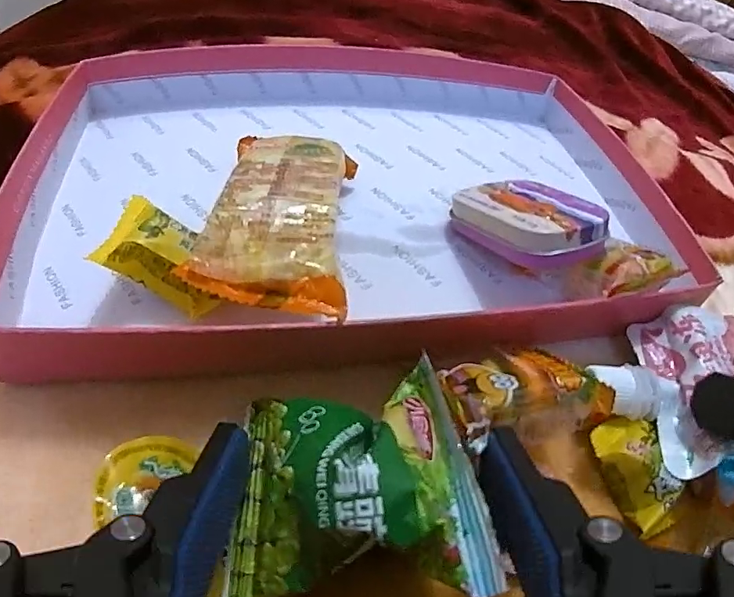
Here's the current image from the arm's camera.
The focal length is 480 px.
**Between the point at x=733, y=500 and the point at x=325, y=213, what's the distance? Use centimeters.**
16.1 centimeters

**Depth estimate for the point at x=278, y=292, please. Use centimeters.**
12.6 centimeters

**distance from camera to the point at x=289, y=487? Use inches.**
3.8 inches

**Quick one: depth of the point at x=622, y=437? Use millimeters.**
130 millimeters

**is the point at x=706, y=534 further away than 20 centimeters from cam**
no

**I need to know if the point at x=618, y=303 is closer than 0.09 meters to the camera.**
no

